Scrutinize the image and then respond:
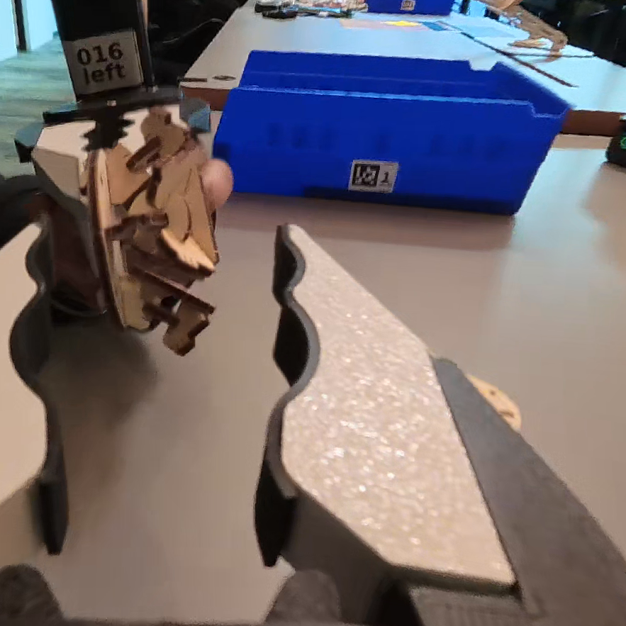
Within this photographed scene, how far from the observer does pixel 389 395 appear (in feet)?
0.29

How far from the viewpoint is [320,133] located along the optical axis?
1.695 ft

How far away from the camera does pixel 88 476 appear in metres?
0.25

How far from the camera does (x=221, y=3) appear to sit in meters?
2.06

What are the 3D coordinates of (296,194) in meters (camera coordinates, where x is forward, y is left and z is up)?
(0.560, 0.023, 0.118)

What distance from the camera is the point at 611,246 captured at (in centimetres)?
54.9

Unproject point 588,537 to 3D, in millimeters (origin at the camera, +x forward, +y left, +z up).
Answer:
(77, -29, -25)

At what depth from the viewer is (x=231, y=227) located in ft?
1.60

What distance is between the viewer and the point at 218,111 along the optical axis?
0.79 metres

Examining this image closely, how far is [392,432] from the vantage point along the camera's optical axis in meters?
0.08

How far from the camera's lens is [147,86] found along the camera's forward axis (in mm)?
294

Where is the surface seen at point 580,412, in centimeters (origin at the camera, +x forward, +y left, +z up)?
(35.3, -13.1, -5.0)
